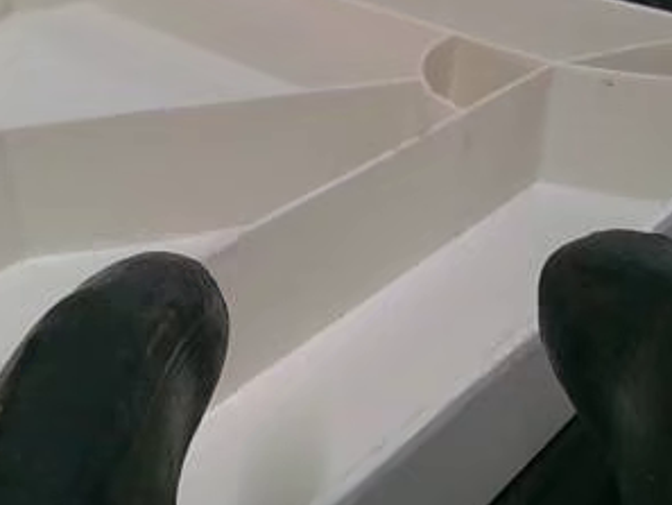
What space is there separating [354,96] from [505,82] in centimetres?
5.2

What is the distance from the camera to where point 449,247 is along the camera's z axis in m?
0.23

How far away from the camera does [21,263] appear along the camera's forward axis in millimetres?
219

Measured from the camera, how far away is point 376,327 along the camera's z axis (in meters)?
0.21

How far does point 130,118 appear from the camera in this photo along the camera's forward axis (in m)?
0.21

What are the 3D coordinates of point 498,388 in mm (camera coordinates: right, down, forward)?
(26, 21, 149)

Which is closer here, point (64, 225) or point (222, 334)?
point (222, 334)

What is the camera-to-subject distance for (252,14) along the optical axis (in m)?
0.31

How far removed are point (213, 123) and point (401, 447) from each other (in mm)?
108

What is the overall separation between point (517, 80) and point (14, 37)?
0.21 meters

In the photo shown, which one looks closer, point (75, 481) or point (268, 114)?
point (75, 481)

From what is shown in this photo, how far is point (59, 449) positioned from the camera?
0.06 metres

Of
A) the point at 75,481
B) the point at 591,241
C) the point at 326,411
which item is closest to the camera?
the point at 75,481

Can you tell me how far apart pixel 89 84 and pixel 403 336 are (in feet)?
0.54

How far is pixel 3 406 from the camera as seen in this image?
0.07m

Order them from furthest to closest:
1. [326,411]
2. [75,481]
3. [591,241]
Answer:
[326,411] > [591,241] > [75,481]

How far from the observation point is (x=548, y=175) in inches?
10.08

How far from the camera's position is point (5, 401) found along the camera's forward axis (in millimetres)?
68

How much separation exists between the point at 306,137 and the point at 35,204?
0.07m

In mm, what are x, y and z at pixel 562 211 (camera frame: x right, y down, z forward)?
(60, -11, 245)

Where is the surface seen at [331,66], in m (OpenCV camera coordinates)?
(-0.002, -0.061, 0.296)

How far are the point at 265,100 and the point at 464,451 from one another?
4.00 inches

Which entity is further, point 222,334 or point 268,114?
point 268,114
